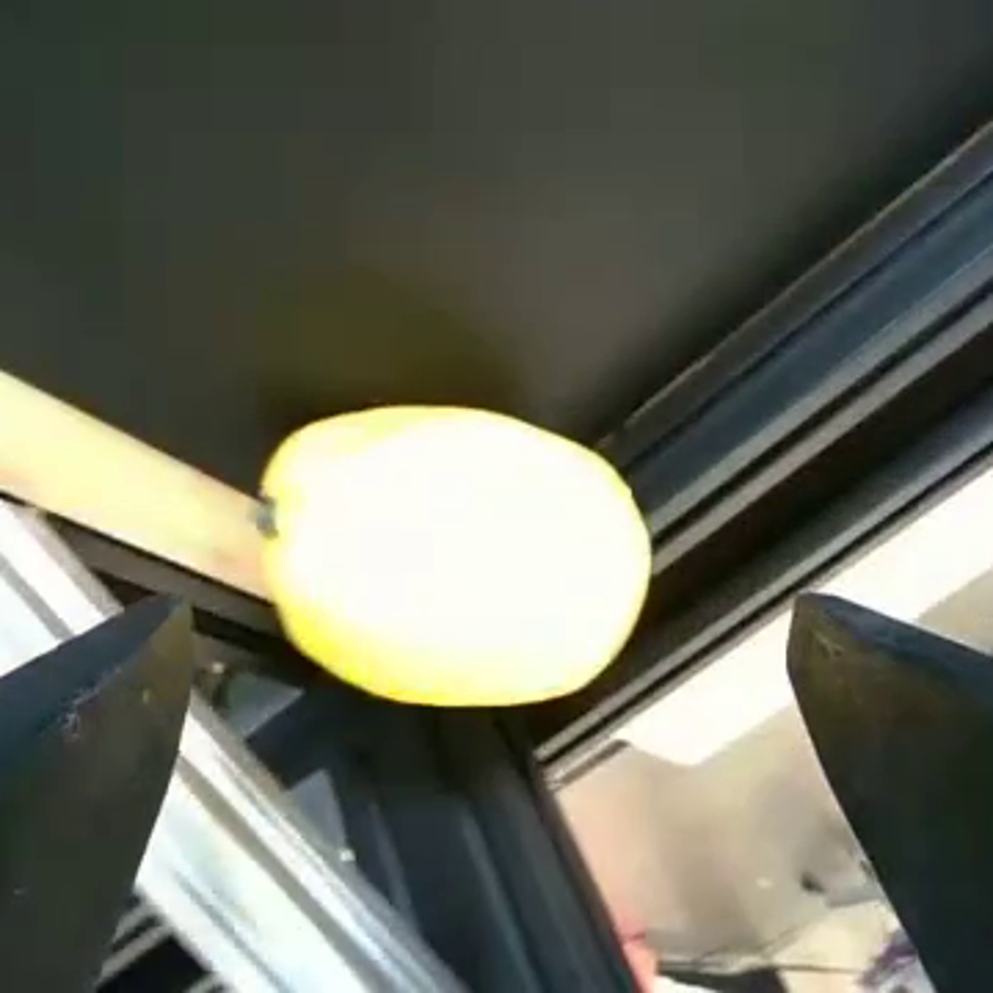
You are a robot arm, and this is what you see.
**Would you mind estimating how wide the yellow lemon is, in centimeters? Reply in plain English.**
6.5 centimetres wide.

